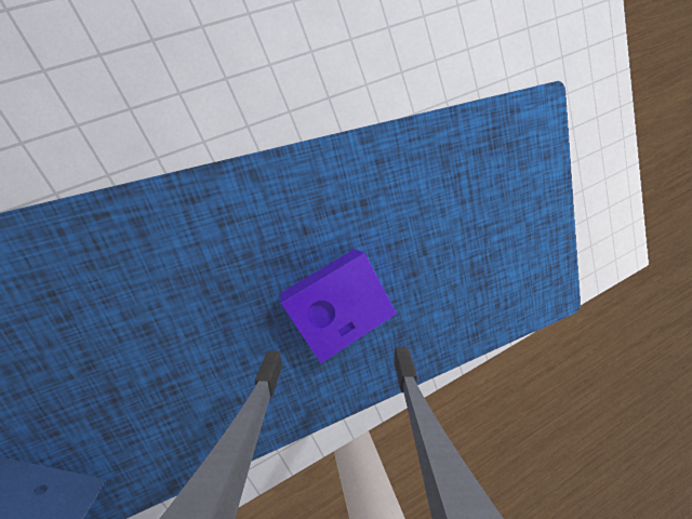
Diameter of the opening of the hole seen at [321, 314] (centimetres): 2.3
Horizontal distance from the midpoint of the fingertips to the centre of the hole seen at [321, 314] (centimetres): 1.0
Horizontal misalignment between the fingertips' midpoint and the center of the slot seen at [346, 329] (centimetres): 1.9
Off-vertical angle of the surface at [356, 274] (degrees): 90
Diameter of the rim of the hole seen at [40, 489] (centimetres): 0.7
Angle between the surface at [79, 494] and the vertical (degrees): 0
